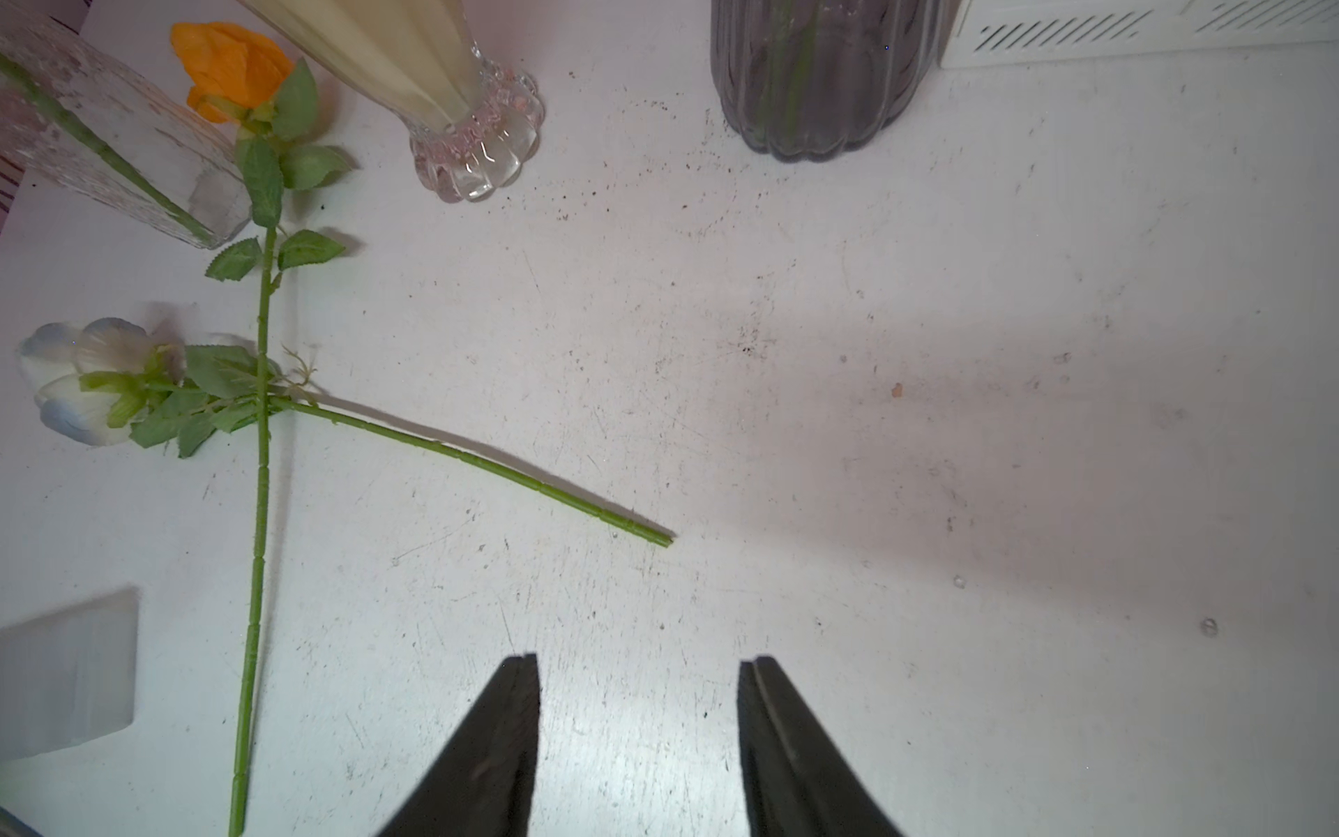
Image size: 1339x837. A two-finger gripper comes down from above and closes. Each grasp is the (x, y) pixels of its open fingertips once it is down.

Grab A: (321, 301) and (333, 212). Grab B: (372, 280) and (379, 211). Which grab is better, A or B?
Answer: A

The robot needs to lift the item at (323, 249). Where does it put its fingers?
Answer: [[317, 293], [329, 221]]

